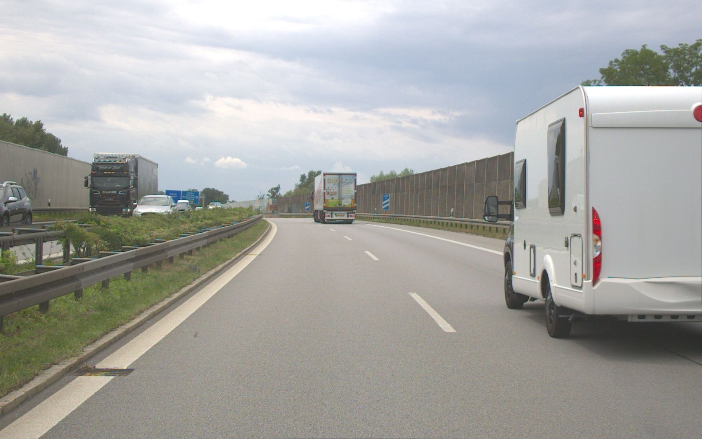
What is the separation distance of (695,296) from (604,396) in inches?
62.9

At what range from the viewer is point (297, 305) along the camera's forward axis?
17.9 metres

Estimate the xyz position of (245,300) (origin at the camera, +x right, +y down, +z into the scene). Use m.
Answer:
(-1.55, 1.27, 18.75)

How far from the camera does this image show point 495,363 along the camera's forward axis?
38.6 feet

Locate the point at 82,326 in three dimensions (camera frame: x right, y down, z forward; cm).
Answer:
(-275, 115, 1297)

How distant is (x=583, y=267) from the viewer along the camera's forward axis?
12.6 m

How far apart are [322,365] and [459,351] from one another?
5.98 ft

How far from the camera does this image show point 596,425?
849cm

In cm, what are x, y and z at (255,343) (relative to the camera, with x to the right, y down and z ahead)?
(-98, 135, 1325)

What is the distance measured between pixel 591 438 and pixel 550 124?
273 inches

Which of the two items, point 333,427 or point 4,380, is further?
point 4,380

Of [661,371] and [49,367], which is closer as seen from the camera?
[49,367]

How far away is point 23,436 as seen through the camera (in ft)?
26.2

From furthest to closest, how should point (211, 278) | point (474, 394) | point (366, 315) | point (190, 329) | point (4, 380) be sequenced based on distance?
point (211, 278) → point (366, 315) → point (190, 329) → point (474, 394) → point (4, 380)

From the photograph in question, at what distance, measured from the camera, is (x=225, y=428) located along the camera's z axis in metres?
8.34

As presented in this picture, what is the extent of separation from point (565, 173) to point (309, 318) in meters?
4.27

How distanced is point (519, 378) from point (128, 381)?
3287mm

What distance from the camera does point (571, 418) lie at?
8.86 m

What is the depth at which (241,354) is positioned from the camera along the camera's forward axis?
40.2 feet

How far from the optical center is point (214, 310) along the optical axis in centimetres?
1710

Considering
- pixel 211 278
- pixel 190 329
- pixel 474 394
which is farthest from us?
pixel 211 278

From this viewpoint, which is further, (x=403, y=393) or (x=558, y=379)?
(x=558, y=379)

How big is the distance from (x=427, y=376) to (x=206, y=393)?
6.84 ft
